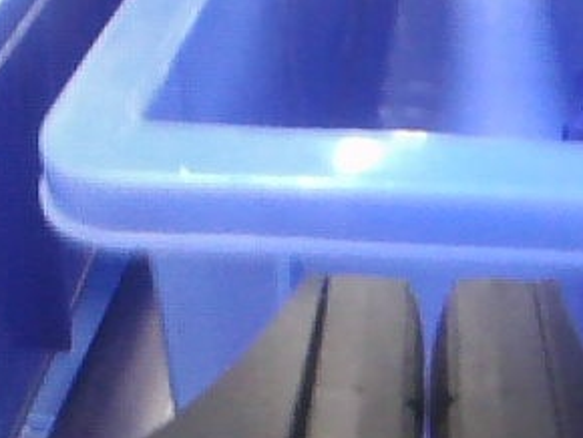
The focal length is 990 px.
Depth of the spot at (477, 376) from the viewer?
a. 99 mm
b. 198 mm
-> a
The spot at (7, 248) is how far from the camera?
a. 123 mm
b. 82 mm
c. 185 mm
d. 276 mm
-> d
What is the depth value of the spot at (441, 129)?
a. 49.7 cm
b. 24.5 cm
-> a
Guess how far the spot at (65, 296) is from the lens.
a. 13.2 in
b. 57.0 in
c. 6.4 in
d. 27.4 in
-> a
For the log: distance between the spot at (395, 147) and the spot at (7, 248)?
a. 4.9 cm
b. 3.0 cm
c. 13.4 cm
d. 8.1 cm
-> c
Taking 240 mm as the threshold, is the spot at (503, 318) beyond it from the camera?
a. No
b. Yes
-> a
